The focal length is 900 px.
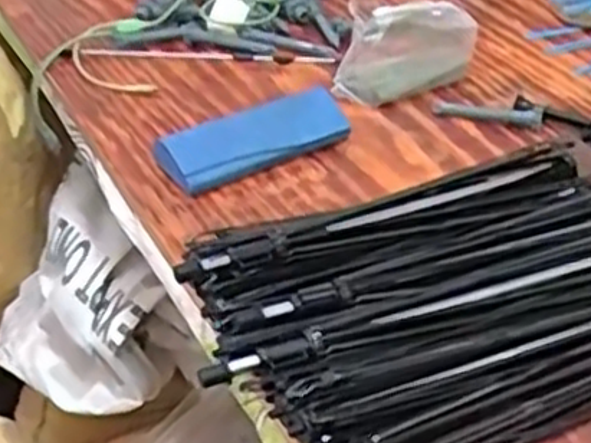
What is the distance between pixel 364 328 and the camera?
549 millimetres

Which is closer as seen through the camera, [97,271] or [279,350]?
[279,350]

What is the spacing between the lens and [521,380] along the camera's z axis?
1.789ft

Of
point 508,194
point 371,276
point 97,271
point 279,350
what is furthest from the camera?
point 97,271

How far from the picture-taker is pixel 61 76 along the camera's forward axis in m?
0.902

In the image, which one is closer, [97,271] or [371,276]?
[371,276]

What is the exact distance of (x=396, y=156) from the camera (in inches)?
30.50

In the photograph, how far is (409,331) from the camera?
551 millimetres

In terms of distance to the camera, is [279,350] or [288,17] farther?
[288,17]

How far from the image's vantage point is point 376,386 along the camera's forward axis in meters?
0.519

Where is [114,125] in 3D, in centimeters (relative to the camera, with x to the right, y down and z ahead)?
(-16.0, -8.5, 79.8)

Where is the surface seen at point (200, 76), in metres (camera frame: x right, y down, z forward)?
(-0.093, -0.141, 0.883)

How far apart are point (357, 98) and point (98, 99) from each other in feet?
0.784

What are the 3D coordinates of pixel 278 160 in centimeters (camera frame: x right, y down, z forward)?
(-1.4, -5.0, 74.8)

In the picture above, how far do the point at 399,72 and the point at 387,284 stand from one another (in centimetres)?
30.7

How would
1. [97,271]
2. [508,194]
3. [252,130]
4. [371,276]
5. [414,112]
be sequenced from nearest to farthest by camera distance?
1. [371,276]
2. [508,194]
3. [252,130]
4. [414,112]
5. [97,271]

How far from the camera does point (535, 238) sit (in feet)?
2.045

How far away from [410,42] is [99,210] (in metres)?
0.405

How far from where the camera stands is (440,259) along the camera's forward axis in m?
0.602

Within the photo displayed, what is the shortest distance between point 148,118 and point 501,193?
33.3cm

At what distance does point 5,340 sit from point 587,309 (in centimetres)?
76.7

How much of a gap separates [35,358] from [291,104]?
50.1 centimetres

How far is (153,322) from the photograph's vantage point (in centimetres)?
95.9
